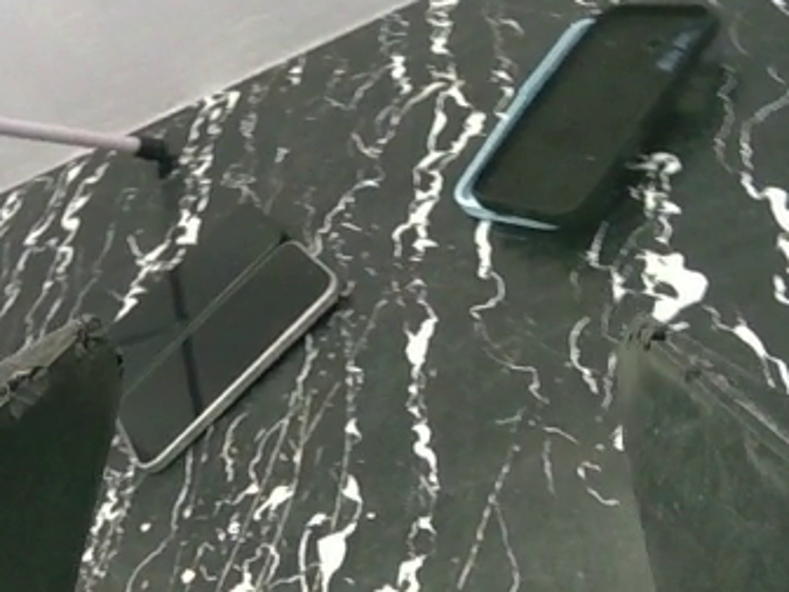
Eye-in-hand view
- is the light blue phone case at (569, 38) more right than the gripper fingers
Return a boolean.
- true
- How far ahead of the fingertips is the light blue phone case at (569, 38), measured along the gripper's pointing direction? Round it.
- That'd be 34 centimeters.
